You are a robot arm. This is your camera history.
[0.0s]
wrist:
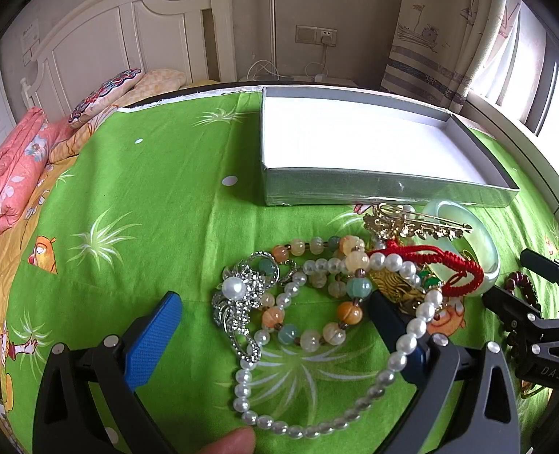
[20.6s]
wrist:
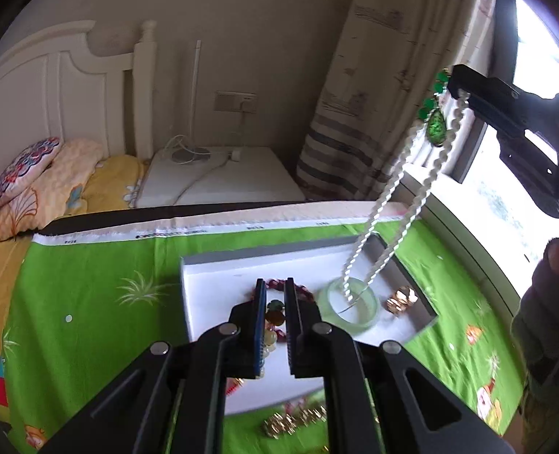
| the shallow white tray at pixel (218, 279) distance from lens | 246mm. |
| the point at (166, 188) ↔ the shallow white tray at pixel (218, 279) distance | 485mm. |
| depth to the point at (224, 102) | 784mm. |
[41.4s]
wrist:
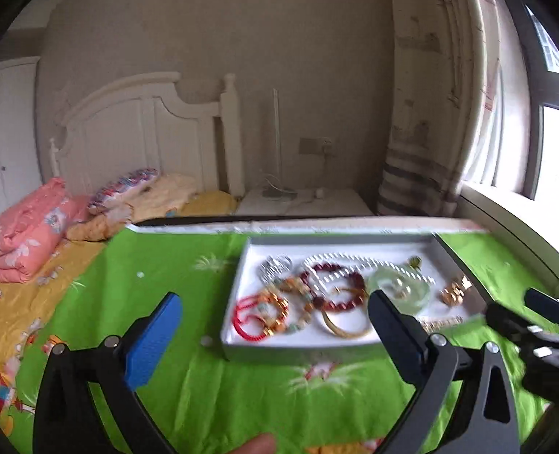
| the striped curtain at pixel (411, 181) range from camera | 663mm. |
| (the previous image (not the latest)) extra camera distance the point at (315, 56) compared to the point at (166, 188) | 132mm. |
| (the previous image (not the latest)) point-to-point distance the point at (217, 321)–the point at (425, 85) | 621mm. |
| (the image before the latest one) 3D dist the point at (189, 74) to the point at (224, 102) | 191mm. |
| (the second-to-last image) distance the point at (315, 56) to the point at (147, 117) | 730mm. |
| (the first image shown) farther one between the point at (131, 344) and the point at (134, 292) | The point at (134, 292). |
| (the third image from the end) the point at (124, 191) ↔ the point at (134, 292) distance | 104mm. |
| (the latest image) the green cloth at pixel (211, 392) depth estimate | 138mm. |
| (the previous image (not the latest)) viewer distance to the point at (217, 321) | 209mm. |
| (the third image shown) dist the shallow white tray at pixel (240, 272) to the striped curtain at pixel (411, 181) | 687mm. |
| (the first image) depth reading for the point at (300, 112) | 237mm. |
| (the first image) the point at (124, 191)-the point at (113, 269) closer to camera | The point at (113, 269). |
